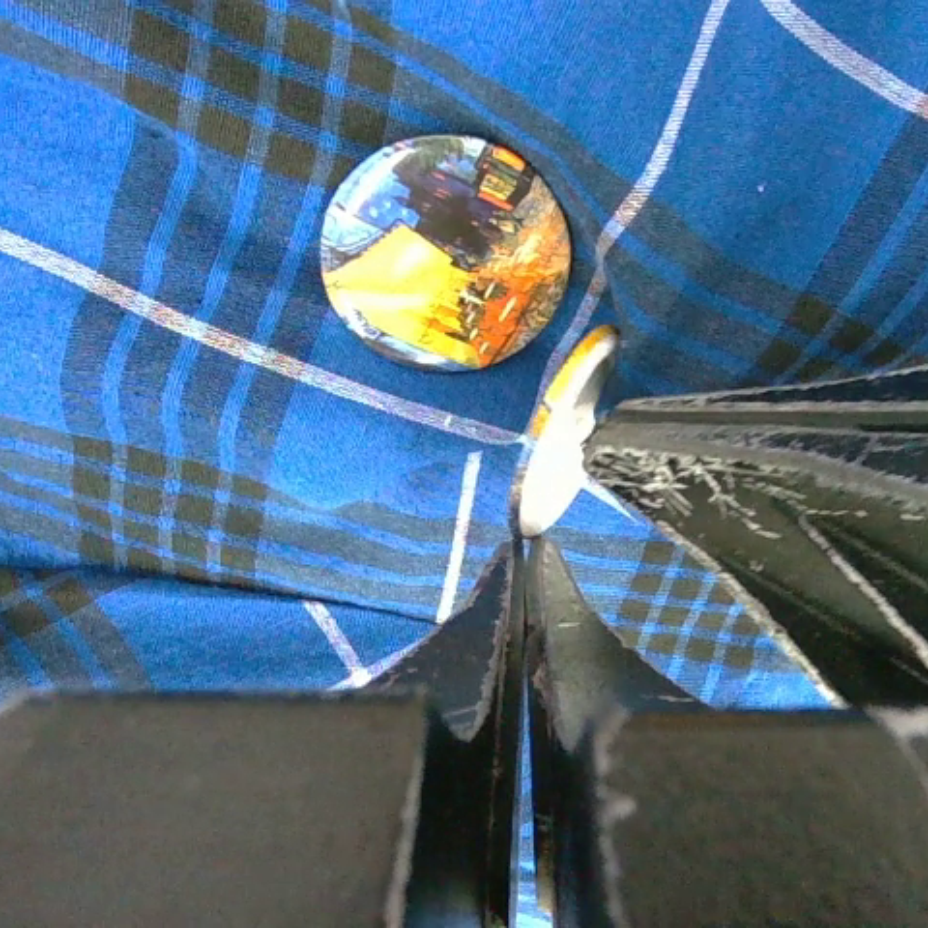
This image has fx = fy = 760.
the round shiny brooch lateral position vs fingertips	1.3 cm left.
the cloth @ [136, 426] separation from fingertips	7.8 cm.
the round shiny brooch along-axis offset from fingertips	3.2 cm.
